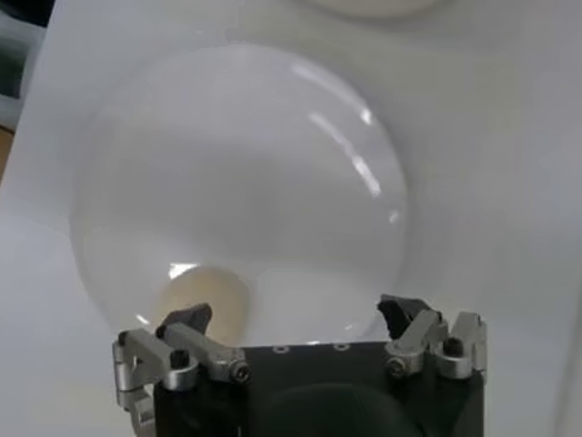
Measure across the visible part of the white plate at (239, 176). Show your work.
Actual span: about 31.7 cm
Edge pixels: (76, 176), (405, 211)
Span in the image = sqrt((405 - 76)^2 + (211 - 176)^2) = 331 px
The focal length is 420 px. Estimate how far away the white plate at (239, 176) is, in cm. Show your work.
Distance from the camera = focal length * actual span / span in the image = 420 * 31.7 / 331 = 40.2 cm
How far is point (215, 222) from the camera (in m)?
0.402
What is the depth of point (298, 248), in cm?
40.7
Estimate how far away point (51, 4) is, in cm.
85.9
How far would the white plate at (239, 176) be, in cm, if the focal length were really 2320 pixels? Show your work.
Distance from the camera = focal length * actual span / span in the image = 2320 * 31.7 / 331 = 222.2 cm
